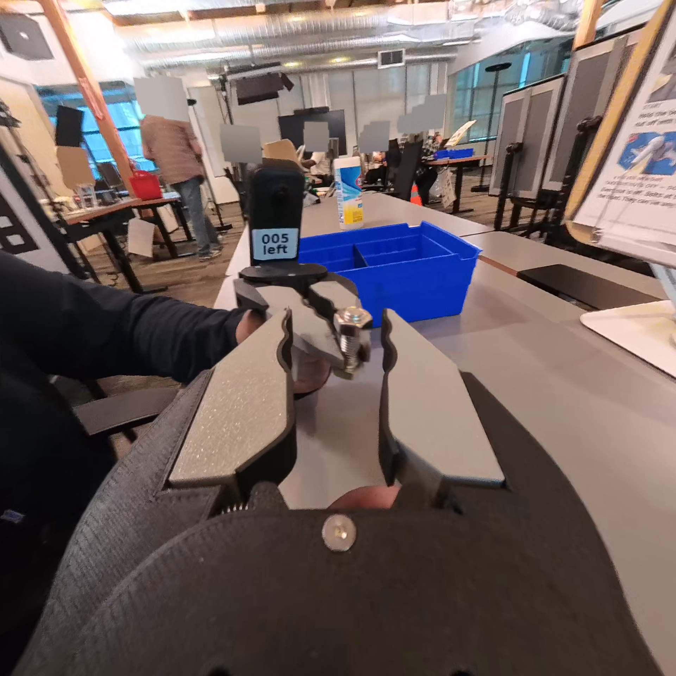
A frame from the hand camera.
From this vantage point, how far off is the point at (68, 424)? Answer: approximately 32.5 centimetres
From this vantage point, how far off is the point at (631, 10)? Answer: approximately 428.2 centimetres
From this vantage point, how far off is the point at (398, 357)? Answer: approximately 9.9 centimetres
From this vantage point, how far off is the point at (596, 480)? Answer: approximately 21.9 centimetres
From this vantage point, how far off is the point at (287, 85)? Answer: approximately 144.8 centimetres
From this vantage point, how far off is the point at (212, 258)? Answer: approximately 368.2 centimetres
